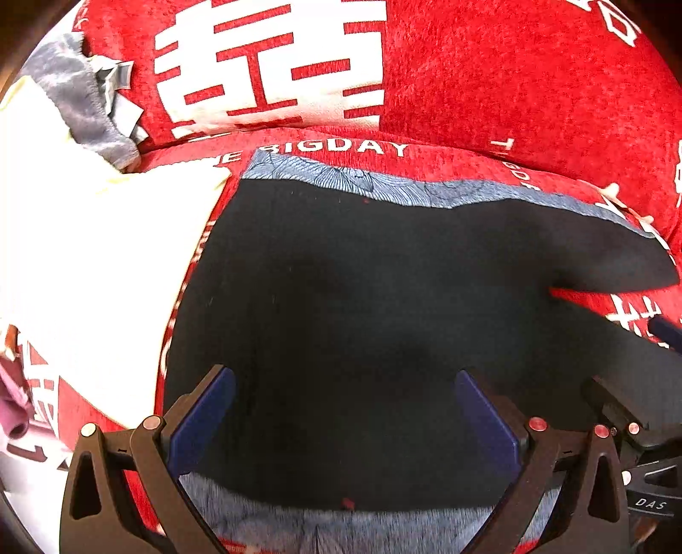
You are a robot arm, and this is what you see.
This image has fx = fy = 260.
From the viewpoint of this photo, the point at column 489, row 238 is 0.21m away.
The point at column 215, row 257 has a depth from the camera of 0.20m.
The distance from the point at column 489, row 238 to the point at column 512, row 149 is 0.22m.
